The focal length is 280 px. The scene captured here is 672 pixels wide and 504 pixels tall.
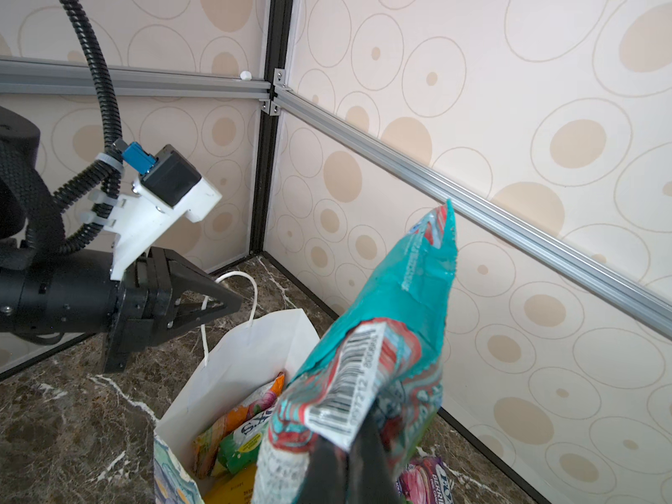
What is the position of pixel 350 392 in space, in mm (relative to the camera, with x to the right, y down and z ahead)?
(4, 34, 74)

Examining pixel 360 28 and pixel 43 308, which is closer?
pixel 43 308

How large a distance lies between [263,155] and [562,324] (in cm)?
70.2

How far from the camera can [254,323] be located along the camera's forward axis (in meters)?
0.364

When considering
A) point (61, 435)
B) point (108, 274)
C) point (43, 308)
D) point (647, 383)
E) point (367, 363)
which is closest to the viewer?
point (367, 363)

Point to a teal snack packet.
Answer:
[385,332]

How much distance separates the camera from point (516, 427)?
56.9 centimetres

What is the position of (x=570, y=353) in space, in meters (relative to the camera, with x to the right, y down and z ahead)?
(0.396, 0.160, 0.458)

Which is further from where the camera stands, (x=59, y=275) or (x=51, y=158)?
(x=51, y=158)

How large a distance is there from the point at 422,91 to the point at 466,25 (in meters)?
0.096

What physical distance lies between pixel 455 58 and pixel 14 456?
0.838 m

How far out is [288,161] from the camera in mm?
705

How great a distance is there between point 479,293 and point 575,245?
0.555 feet

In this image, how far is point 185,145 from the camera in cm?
56.9

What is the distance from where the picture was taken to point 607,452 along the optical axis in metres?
0.474

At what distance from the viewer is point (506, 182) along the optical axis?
0.427 m

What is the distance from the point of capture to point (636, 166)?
0.333 meters

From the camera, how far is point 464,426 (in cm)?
63.7
